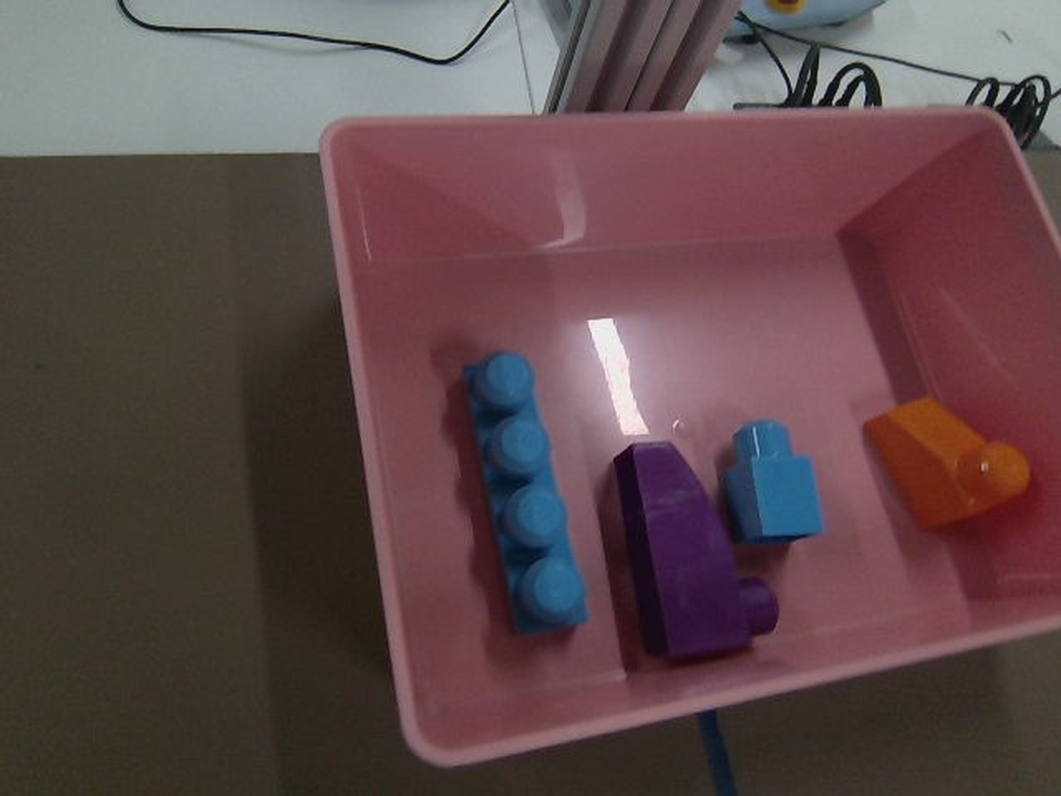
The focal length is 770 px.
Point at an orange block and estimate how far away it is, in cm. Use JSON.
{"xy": [952, 473], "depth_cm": 36.8}
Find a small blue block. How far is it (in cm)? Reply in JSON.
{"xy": [528, 513], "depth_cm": 32.3}
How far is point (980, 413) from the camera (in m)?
0.399
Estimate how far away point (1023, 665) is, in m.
0.387
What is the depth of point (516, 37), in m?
0.605
